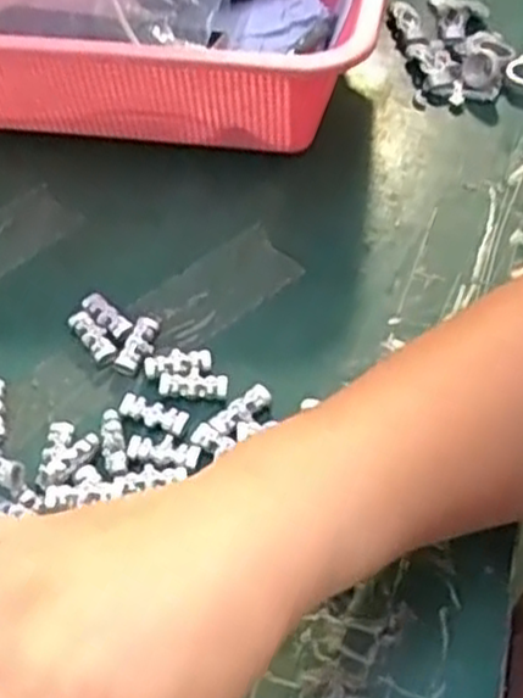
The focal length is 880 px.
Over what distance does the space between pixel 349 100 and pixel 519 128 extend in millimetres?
103

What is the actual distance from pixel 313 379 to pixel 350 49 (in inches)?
6.36

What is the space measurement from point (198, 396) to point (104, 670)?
0.565 ft

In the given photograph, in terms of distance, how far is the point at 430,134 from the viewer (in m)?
0.516

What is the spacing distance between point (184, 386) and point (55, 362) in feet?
0.211

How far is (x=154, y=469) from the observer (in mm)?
364

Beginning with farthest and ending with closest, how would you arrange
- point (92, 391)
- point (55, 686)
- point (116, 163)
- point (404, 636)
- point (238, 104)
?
point (116, 163) > point (238, 104) > point (92, 391) > point (404, 636) > point (55, 686)

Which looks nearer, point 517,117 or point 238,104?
point 238,104

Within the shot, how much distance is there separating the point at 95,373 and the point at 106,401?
17 mm

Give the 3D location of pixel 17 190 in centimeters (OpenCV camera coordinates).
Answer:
(-13.7, -8.9, 48.5)

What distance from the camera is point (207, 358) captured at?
39.7 cm

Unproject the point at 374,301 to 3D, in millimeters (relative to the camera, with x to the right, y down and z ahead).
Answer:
(55, -23, 434)

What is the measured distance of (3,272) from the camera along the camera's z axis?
441mm

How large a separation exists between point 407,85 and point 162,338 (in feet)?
0.801

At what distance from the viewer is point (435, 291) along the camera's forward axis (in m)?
0.434

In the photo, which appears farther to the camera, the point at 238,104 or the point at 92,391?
the point at 238,104

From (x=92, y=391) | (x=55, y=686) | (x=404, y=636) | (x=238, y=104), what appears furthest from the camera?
(x=238, y=104)

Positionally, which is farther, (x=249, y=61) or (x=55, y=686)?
(x=249, y=61)

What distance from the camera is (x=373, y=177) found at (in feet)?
1.601

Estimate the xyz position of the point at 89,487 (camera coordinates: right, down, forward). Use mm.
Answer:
(-68, 54, 347)

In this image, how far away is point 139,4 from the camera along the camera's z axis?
1.672 ft

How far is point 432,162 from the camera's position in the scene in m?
0.498

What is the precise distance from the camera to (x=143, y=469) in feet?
1.194
